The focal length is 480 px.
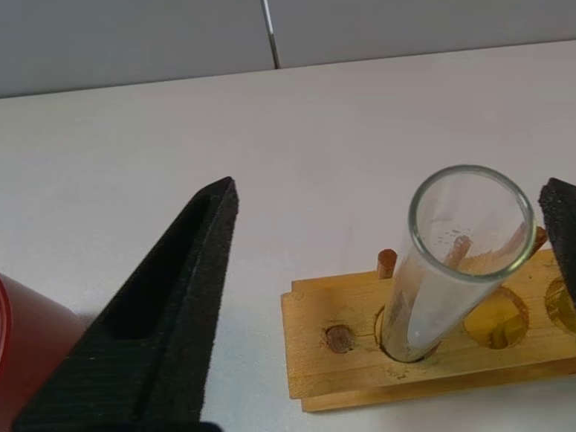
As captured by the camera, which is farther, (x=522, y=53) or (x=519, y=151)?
(x=522, y=53)

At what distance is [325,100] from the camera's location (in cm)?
32.1

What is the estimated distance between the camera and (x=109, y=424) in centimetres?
6.8

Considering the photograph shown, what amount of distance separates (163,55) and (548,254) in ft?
0.86

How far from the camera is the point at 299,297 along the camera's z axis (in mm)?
170

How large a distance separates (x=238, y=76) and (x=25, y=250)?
17.1 cm

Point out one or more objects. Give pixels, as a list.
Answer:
- end tube [451,272]

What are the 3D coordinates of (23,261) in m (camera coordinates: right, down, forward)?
(-0.149, 0.026, 0.294)

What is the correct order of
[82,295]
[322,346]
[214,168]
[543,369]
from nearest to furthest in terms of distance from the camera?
[322,346]
[543,369]
[82,295]
[214,168]

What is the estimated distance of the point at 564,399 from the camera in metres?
0.22

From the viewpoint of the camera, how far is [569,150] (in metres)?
0.28

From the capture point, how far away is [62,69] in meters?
0.33

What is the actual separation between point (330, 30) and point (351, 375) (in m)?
0.23

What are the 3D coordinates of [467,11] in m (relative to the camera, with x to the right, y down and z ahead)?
(0.116, -0.132, 0.295)

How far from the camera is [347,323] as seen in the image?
6.50 inches

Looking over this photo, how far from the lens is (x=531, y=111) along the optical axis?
11.72 inches

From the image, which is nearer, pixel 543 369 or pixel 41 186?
pixel 543 369

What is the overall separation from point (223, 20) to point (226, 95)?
5.2 cm
